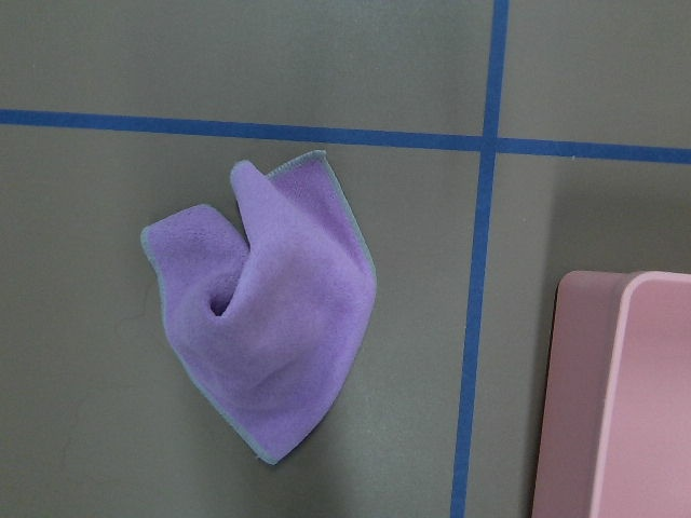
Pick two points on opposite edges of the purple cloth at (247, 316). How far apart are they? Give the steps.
Physical span: about 14.7 cm
Opposite edges: (176, 351), (371, 258)
Span in pixels = sqrt((371 - 176)^2 + (351 - 258)^2) = 216 px
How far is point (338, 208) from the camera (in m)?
0.339
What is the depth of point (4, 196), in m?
0.349
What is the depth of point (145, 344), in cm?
35.3
